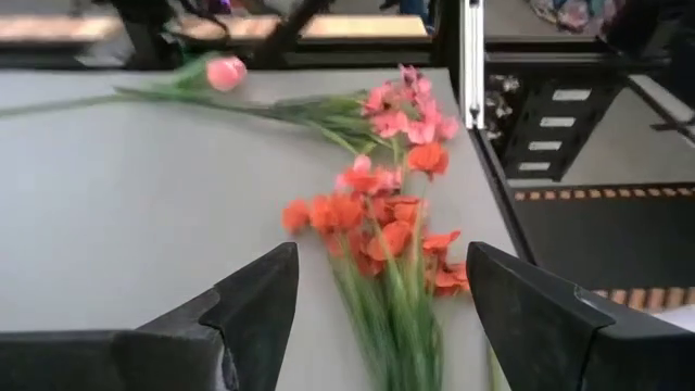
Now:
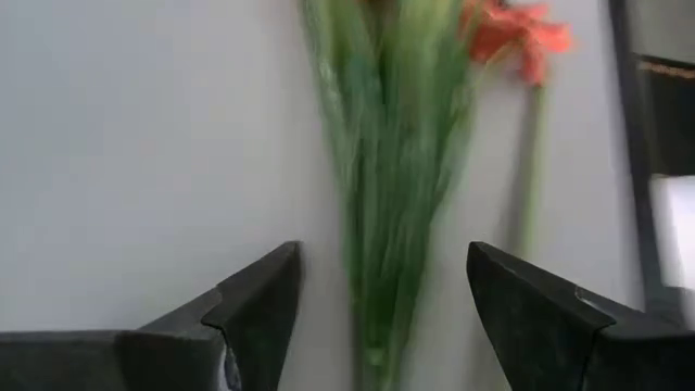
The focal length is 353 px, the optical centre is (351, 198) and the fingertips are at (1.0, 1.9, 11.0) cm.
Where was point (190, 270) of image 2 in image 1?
out of view
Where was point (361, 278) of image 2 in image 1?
out of view
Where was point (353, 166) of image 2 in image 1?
[387, 383]
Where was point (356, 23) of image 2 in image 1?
[372, 297]
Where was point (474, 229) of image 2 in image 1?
out of view
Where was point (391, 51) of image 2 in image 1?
[394, 313]
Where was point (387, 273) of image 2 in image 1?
out of view
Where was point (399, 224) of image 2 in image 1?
out of view
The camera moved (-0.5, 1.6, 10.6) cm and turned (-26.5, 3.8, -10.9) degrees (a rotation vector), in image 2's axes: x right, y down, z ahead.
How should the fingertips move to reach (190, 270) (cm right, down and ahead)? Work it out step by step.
In image 1: out of view, so can't triangulate
Estimated depth ≈ 10.7 cm
Right of the camera = (x − centre x) × depth ÷ focal length = (190 − 351) × 10.7 ÷ 353 = -4.9 cm
Down from the camera = (y − centre y) × depth ÷ focal length = (270 − 198) × 10.7 ÷ 353 = 2.2 cm
From the fingertips = (right, down, depth) − fingertips = (-4.9, 2.2, 10.7) − (1.0, 1.9, 11.0) = (-5.9, 0.3, -0.3) cm
Between the fingers? no
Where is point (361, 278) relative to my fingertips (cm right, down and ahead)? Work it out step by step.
In image 1: out of view, so can't triangulate
Estimated depth ≈ 10.8 cm
Right of the camera = (x − centre x) × depth ÷ focal length = (361 − 351) × 10.8 ÷ 353 = 0.3 cm
Down from the camera = (y − centre y) × depth ÷ focal length = (278 − 198) × 10.8 ÷ 353 = 2.4 cm
From the fingertips = (right, down, depth) − fingertips = (0.3, 2.4, 10.8) − (1.0, 1.9, 11.0) = (-0.7, 0.5, -0.2) cm
Between the fingers? yes
